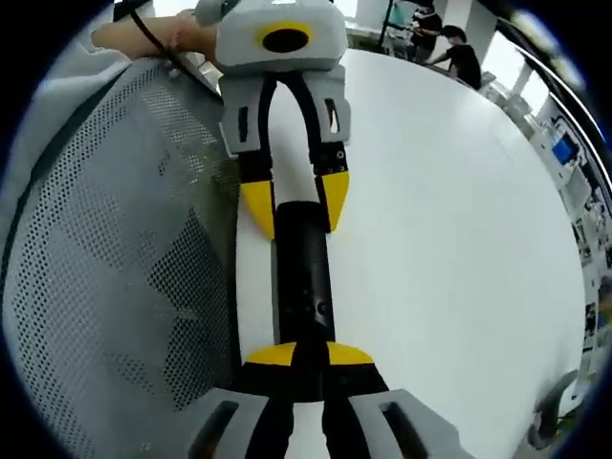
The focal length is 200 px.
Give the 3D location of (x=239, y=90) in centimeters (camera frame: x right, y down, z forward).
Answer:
(-4.6, -10.5, 10.2)

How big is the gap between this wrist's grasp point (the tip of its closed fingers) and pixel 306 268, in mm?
43

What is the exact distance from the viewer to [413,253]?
0.164m

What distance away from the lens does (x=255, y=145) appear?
12.6cm

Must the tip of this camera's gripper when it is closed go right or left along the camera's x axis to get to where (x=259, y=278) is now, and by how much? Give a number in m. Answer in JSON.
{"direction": "left", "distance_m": 0.048}

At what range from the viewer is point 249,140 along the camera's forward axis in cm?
12.3

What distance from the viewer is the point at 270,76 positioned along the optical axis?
10.4cm

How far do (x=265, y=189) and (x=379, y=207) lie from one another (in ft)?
0.350

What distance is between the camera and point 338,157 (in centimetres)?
13.4

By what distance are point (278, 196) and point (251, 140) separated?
0.066 metres

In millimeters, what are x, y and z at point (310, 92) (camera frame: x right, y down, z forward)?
(2, -104, 109)

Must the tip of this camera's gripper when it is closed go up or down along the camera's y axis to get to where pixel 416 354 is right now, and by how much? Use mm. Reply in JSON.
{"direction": "down", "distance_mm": 37}

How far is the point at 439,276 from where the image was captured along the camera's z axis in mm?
157

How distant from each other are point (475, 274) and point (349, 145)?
20.4 centimetres

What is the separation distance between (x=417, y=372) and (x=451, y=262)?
0.110m

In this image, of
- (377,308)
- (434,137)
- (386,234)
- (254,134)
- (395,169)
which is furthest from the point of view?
(434,137)

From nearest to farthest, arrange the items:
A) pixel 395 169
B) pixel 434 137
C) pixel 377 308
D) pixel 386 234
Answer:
pixel 377 308 < pixel 386 234 < pixel 395 169 < pixel 434 137

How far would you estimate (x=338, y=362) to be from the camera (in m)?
0.077

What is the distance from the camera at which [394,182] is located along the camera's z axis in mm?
194

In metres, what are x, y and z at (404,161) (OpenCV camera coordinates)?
(0.118, -0.100, 0.208)

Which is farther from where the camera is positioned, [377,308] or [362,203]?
[362,203]

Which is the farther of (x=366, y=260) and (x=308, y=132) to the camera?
(x=366, y=260)

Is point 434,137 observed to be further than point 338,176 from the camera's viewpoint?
Yes

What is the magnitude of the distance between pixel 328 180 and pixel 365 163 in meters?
0.088

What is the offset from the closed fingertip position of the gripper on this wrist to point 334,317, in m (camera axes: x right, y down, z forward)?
(0.009, 0.000, 0.016)

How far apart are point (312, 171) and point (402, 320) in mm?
161

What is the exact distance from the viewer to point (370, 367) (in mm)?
72
